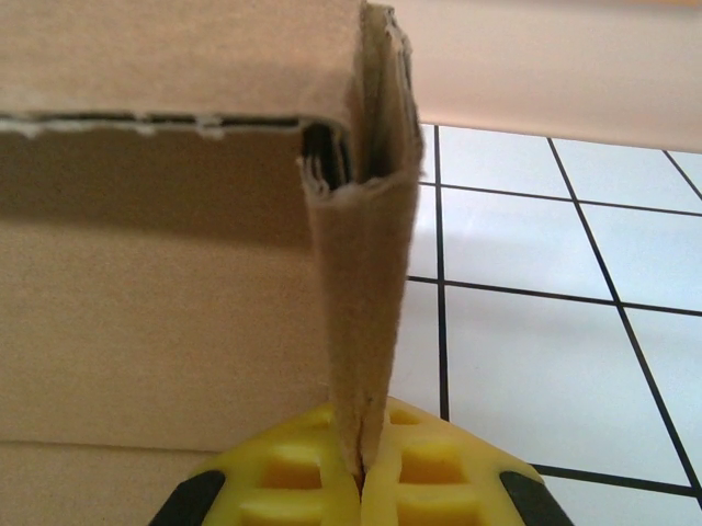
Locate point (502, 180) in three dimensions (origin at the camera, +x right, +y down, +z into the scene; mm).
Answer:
(116, -66, 328)

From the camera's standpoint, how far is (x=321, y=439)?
7.3cm

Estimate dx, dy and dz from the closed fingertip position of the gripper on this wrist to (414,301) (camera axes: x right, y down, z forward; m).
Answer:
(0.032, -0.016, 0.142)

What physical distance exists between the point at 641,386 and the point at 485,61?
29.8 cm

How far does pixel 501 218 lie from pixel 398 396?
15.6 cm

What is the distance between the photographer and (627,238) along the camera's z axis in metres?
0.284

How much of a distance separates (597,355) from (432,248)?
0.106m

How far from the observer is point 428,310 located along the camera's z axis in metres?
0.232

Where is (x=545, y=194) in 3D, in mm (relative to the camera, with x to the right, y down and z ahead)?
(143, -54, 317)

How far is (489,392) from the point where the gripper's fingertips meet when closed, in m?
0.123

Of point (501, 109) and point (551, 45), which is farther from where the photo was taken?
point (501, 109)

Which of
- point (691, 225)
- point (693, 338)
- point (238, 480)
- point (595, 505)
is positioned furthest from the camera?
point (691, 225)

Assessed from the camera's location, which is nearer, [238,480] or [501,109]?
[238,480]

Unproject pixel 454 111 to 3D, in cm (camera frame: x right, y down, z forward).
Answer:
(9.8, -14.8, 40.8)

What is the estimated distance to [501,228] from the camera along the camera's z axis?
285mm

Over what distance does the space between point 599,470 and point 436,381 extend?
0.073m

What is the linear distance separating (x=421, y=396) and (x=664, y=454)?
4.05 inches

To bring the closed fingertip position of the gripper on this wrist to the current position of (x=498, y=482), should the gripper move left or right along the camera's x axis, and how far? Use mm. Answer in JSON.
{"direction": "right", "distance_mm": 19}

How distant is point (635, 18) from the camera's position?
347 mm

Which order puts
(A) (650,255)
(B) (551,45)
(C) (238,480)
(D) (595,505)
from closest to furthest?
(C) (238,480) < (D) (595,505) < (A) (650,255) < (B) (551,45)

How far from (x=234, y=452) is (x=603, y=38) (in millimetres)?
431

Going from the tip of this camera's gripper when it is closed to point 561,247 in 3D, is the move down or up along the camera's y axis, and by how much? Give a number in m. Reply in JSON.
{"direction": "up", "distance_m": 0.047}

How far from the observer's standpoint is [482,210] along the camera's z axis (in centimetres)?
29.8

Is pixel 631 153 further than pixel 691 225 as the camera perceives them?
Yes

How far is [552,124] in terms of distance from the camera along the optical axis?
40.7 cm

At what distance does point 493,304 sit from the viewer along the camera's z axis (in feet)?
0.778

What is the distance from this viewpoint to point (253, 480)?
0.206ft
